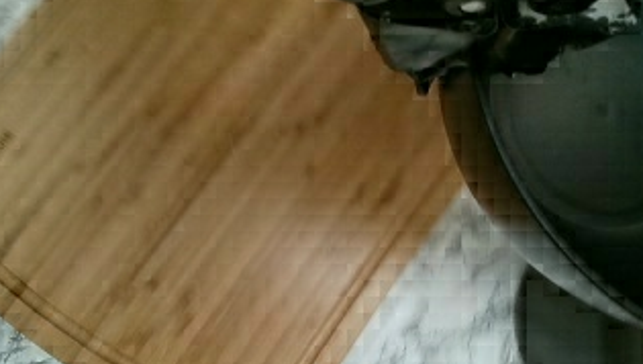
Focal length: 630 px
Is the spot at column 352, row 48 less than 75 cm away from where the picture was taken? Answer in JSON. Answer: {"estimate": true}
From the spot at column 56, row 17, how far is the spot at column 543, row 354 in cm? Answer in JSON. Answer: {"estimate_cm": 39.0}
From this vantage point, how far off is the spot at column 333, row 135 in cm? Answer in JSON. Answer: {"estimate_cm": 41.7}
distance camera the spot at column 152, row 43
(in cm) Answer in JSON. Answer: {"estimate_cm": 41.6}
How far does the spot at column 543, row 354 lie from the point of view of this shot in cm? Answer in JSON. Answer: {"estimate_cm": 41.5}
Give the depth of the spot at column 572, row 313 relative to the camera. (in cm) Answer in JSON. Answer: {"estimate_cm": 41.4}
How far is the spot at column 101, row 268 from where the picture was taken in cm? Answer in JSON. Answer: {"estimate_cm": 39.7}
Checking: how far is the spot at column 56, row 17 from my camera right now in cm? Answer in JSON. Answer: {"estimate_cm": 41.8}
